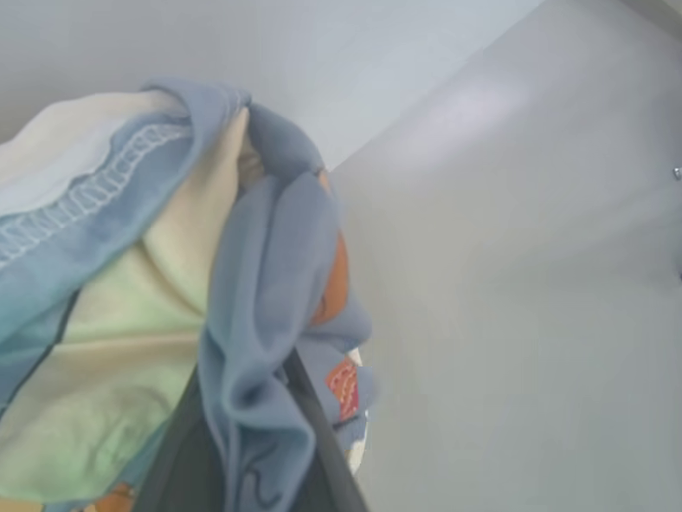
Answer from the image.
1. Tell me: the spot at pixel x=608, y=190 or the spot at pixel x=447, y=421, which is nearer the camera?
The spot at pixel x=447, y=421
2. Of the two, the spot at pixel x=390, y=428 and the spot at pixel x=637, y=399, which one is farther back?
The spot at pixel x=637, y=399
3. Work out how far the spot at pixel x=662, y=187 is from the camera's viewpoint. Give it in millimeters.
1205 millimetres
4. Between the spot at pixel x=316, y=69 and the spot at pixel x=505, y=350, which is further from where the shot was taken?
The spot at pixel x=505, y=350
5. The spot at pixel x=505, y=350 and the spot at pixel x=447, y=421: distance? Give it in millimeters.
160 millimetres
